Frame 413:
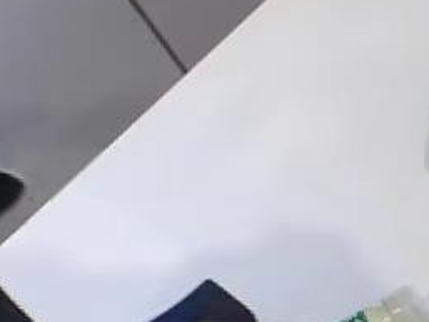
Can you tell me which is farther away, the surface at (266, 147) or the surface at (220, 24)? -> The surface at (220, 24)
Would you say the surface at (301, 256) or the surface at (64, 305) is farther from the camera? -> The surface at (64, 305)
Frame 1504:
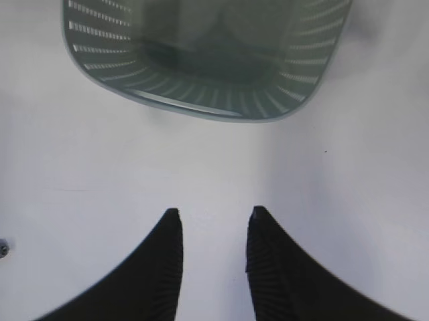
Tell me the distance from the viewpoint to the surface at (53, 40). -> About 270 mm
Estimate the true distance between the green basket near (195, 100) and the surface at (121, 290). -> About 159 mm
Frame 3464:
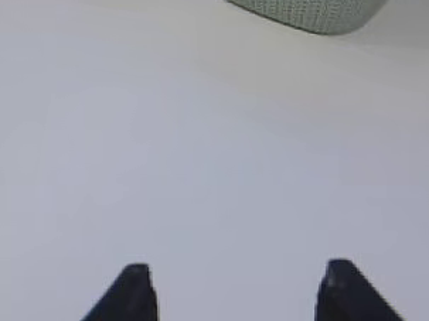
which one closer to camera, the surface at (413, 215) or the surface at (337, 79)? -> The surface at (413, 215)
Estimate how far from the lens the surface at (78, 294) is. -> About 381 mm
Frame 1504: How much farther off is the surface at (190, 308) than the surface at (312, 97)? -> About 127 mm
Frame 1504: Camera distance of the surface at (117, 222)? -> About 297 mm
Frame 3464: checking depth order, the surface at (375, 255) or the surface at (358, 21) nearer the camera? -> The surface at (375, 255)
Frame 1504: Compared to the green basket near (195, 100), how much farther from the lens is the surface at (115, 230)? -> About 82 mm
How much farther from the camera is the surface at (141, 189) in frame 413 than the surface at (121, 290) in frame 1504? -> 679 mm
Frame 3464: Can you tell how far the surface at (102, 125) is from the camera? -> About 455 mm
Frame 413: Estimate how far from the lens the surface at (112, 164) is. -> About 800 mm
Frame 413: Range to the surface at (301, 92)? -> About 714 mm
